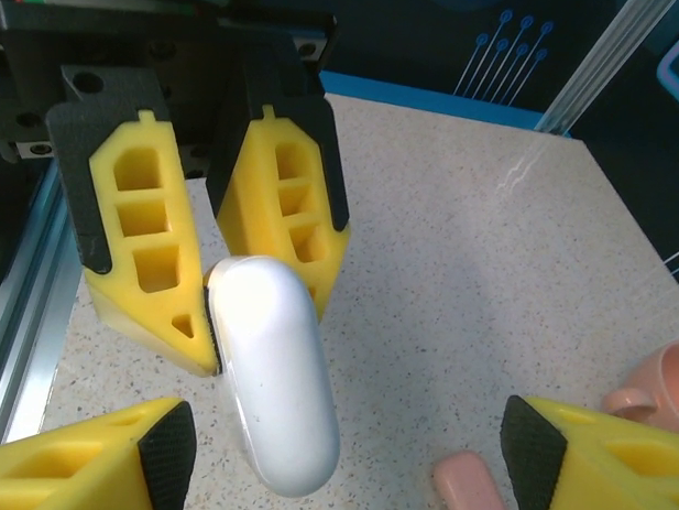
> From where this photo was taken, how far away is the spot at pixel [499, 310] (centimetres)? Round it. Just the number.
45
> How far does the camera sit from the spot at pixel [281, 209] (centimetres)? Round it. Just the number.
12
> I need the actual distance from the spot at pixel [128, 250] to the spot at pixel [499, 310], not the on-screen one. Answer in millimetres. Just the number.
422
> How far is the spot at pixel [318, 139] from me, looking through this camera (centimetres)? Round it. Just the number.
12
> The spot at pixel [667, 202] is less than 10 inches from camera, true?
no
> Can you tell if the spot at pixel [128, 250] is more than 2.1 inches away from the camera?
yes
